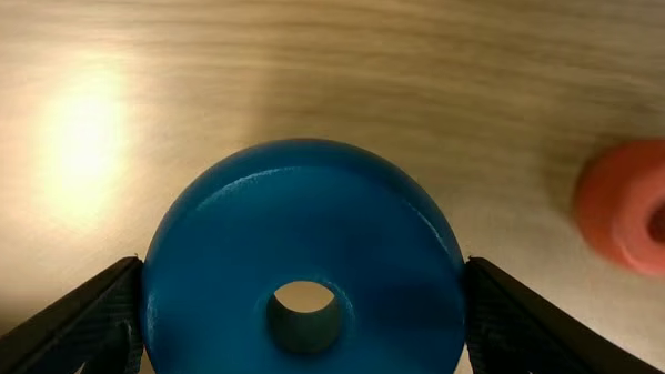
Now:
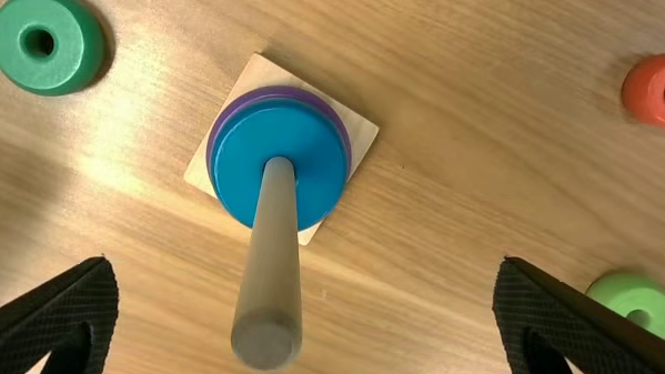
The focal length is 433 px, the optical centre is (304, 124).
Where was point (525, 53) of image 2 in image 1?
hidden
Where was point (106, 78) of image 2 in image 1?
out of view
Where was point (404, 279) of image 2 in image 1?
out of view
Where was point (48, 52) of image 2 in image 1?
out of view
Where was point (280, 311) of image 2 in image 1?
moved
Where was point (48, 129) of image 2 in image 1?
out of view
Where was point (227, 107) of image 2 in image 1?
out of view
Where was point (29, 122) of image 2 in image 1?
out of view
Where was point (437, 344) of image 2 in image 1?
out of view
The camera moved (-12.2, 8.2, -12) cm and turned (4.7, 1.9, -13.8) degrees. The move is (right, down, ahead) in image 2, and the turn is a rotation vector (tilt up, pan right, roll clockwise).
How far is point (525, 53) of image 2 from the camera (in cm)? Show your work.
Match in image 1: hidden, so can't triangulate
Depth ≈ 26.0 cm
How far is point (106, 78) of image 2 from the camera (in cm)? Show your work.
Match in image 1: out of view, so can't triangulate
Depth ≈ 25.4 cm
